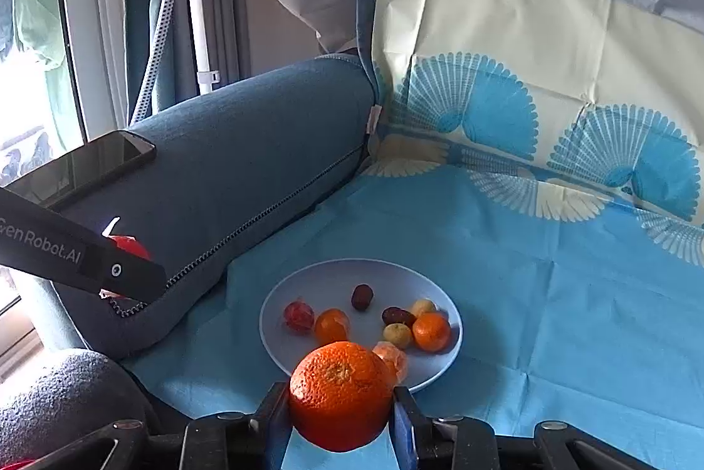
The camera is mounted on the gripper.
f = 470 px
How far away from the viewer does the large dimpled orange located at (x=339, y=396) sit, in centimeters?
Roughly 11.9 centimeters.

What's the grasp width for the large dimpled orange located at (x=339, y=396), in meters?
Probably around 0.028 meters.

